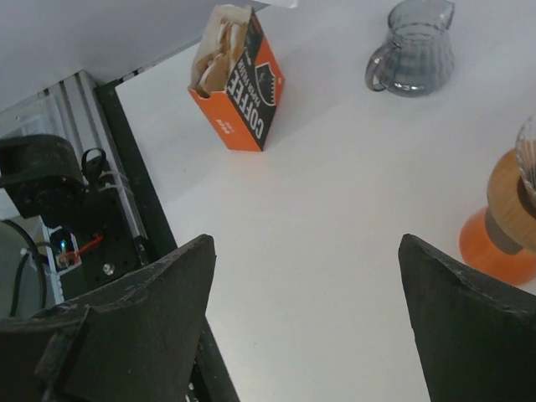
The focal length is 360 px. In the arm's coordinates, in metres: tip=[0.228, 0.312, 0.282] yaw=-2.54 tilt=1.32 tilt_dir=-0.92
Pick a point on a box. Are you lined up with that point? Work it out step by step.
Box: at (235, 87)
Going straight down, the gripper lands at: (353, 317)
Error right in the picture ≈ -0.117 m
Error up in the picture ≈ 0.244 m
Picture right, in the arm's axes = (cos(yaw), sin(yaw)) = (cos(-2.54), sin(-2.54)) = (-0.824, -0.566)
Picture up, in the arm's axes = (-sin(yaw), cos(yaw)) = (0.566, -0.824)
Move = error right × picture right + error up × picture up = -0.117 × (-0.824, -0.566) + 0.244 × (0.566, -0.824) = (0.235, -0.135) m
Goal = tip + move = (0.228, 0.312) + (0.235, -0.135) = (0.463, 0.177) m
Distance to move = √(0.235² + (-0.135)²) = 0.271 m
Lined up (within 0.02 m)? 0.271 ≥ 0.02, so no
